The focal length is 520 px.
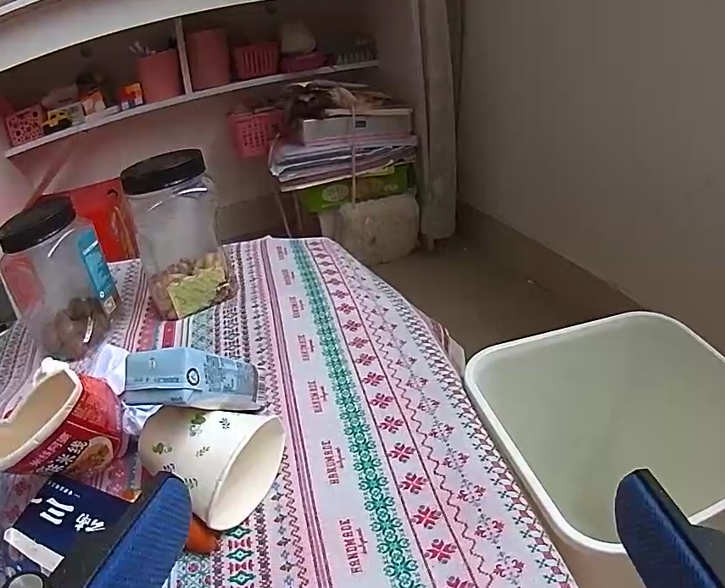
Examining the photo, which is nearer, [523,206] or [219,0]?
[219,0]

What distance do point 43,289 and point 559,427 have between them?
1.779 ft

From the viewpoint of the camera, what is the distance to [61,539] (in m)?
0.247

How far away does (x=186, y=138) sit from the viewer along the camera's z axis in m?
1.299

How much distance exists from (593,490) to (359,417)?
32.3 cm

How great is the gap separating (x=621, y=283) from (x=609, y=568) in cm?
65.2

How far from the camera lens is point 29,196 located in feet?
3.656

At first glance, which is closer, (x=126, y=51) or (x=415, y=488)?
(x=415, y=488)

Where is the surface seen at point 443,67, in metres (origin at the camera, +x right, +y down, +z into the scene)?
(0.164, -0.484, 1.027)

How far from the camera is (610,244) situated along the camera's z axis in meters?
0.812

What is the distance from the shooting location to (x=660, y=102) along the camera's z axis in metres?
0.628

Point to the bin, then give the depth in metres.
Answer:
(626, 414), 0.472 metres

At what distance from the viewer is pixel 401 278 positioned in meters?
1.134

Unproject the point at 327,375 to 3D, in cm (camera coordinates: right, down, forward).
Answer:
(-2.9, 6.7, 42.4)

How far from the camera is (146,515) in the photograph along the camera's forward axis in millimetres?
89

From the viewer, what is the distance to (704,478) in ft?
1.245

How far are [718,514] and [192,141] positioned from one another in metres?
1.374

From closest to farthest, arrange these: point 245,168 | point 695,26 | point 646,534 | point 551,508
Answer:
point 646,534 < point 551,508 < point 695,26 < point 245,168
